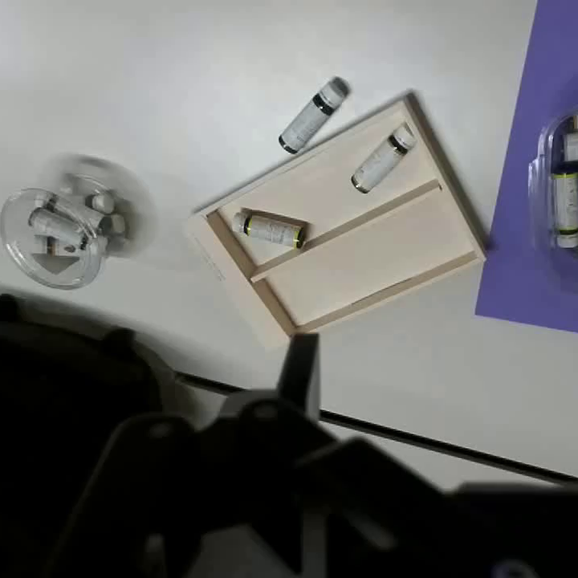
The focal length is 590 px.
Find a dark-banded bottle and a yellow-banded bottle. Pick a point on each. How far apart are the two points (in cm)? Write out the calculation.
Dark-banded bottle: pixel (380, 163), depth ≈ 58.0 cm
Yellow-banded bottle: pixel (275, 229), depth ≈ 63.3 cm
Offset across the image ≈ 12.7 cm
Depth offset = 63.3 - 58.0 = 5.3 cm
Total distance = sqrt(offset across the image^2 + depth offset^2) = sqrt(12.7^2 + 5.3^2) = 13.8 cm
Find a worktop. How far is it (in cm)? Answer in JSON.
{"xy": [175, 80], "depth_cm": 60.2}
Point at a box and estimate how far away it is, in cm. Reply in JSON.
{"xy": [368, 269], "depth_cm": 65.6}
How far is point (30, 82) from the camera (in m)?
0.631
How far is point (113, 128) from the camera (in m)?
0.638
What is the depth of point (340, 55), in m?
0.561
